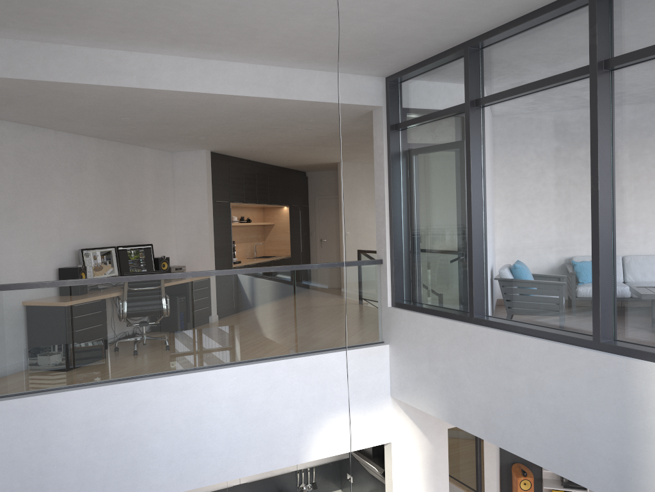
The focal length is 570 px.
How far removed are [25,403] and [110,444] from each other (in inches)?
30.0

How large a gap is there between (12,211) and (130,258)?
187 centimetres

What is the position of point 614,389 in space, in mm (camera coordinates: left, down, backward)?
(-1838, 920, -3635)

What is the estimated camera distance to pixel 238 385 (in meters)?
5.28

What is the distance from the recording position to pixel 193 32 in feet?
14.4

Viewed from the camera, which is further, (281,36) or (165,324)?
(165,324)

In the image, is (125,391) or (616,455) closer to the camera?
(616,455)

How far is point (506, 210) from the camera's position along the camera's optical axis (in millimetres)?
4641

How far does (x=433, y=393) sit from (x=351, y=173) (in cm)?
665

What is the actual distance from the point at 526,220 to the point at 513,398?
140 centimetres

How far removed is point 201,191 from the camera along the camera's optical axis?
8.86m

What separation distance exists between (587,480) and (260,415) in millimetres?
2847

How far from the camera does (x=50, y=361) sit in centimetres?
466

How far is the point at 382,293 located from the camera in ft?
19.9

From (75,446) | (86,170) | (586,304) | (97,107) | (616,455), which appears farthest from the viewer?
(86,170)

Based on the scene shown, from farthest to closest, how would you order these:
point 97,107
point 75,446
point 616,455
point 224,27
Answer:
point 97,107 → point 75,446 → point 224,27 → point 616,455

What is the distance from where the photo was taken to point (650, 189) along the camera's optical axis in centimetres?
354

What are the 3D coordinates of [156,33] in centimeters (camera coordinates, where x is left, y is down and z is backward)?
(132, -163, -437)

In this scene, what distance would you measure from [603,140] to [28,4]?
3.89 metres

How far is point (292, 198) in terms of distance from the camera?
1222 cm

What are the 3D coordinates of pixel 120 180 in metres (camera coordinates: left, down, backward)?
(2.85, -0.89, -7.80)

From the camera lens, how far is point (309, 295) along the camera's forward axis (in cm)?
569

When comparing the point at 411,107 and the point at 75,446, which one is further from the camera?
the point at 411,107
